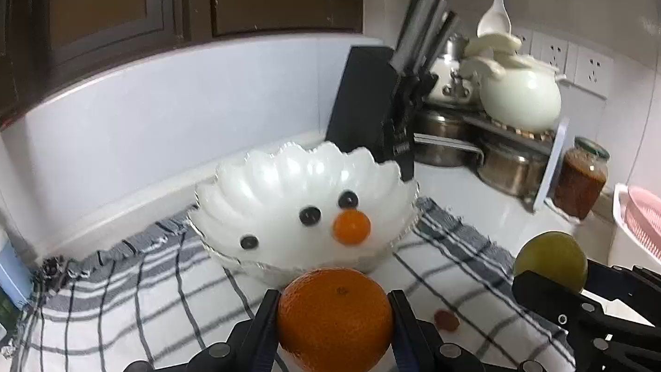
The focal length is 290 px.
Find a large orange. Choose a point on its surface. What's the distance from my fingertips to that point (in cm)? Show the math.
Where the fingertips would meet: pixel (333, 298), depth ≈ 13.1 cm
Large orange: pixel (333, 314), depth ≈ 9.4 cm
Forward = object depth − fingertip depth = 9.4 − 13.1 = -3.7 cm
Right of the fingertips ≈ 0.0 cm
Down from the fingertips ≈ -0.4 cm
Distance = √(forward² + right² + down²) = √((-3.7)² + 0.0² + (-0.4)²) = 3.7 cm
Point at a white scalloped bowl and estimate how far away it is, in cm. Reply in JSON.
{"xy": [258, 196], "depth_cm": 42.7}
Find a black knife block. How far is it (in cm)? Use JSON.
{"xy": [367, 116], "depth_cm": 42.2}
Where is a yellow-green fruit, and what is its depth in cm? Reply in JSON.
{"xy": [553, 255], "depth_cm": 11.9}
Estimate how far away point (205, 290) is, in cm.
30.2
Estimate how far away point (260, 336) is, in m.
0.08
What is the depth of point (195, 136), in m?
0.40
